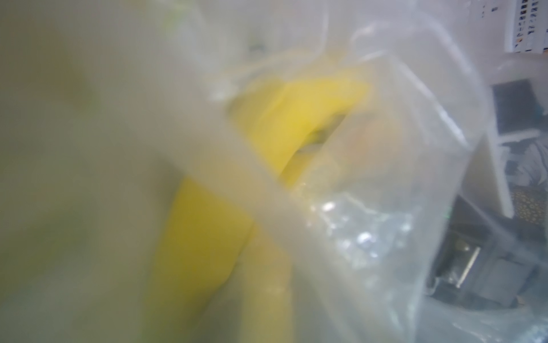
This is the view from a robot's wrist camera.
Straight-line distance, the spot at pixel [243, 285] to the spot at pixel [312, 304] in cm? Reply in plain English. 2.9cm
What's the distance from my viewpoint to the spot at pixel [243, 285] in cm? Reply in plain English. 8.0cm, roughly.
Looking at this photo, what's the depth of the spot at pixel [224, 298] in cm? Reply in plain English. Estimated at 7.5cm.
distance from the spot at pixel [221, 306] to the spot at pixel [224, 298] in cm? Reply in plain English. My estimate is 0.4cm.
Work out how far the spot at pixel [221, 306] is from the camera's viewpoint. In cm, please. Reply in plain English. Close to 7.1cm.
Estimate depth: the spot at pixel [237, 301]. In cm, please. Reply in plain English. I'd estimate 7.4cm.
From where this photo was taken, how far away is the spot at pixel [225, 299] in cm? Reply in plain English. 7.5cm.
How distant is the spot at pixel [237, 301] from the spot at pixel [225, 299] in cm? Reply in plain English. Somewhere around 0.5cm.
